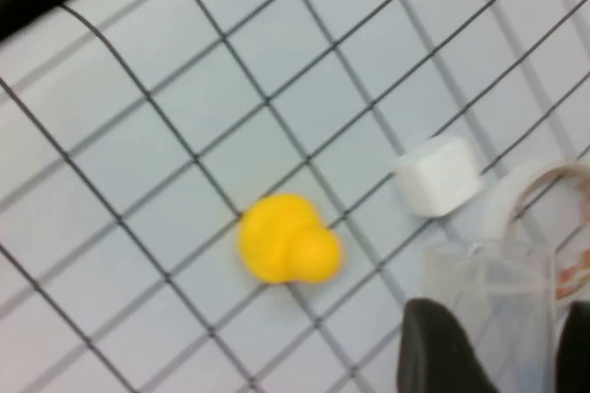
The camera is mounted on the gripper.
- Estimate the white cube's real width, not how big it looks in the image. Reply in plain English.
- A gripper closing on the white cube needs an opening of about 55mm.
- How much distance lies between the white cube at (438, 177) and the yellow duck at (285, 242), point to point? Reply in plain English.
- In the real scene, the white cube at (438, 177) and the yellow duck at (285, 242) are separated by 122mm, point to point.
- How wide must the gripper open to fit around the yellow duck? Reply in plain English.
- A grasp on the yellow duck requires a jaw opening of about 62mm.
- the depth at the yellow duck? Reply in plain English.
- The estimated depth of the yellow duck from the camera is 380mm.
